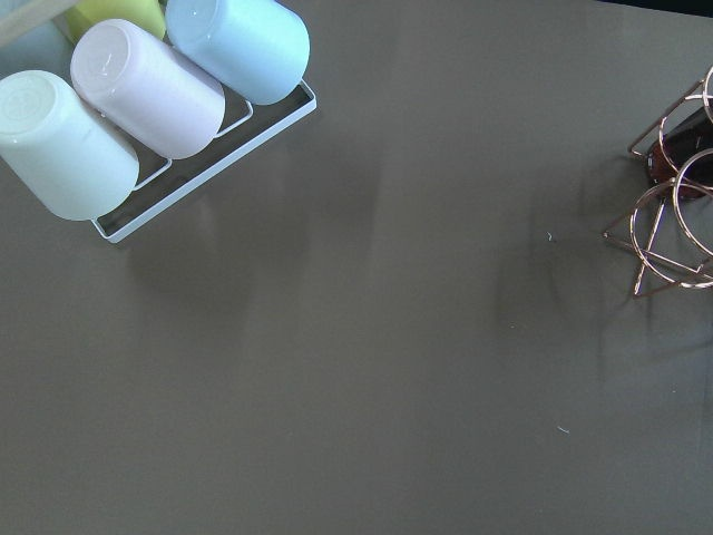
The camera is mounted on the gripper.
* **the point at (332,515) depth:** 0.406m
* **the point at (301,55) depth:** 0.389m
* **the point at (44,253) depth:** 0.461m
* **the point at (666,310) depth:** 0.448m
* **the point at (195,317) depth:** 0.446m
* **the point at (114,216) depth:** 0.468m
